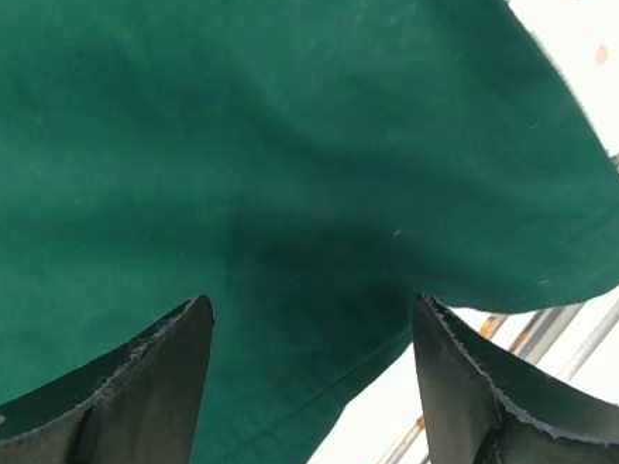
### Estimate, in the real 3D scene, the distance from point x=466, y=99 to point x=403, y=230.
4.1 centimetres.

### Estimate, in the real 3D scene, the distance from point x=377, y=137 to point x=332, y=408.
9.0 centimetres.

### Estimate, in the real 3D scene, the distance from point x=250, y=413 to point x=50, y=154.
10.0 centimetres.

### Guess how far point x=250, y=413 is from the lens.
18.1 centimetres.

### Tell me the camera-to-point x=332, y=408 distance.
18.1 centimetres.

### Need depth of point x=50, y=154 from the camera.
15.8 centimetres.

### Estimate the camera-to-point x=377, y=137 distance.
15.2 centimetres.

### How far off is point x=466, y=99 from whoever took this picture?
14.6 centimetres.

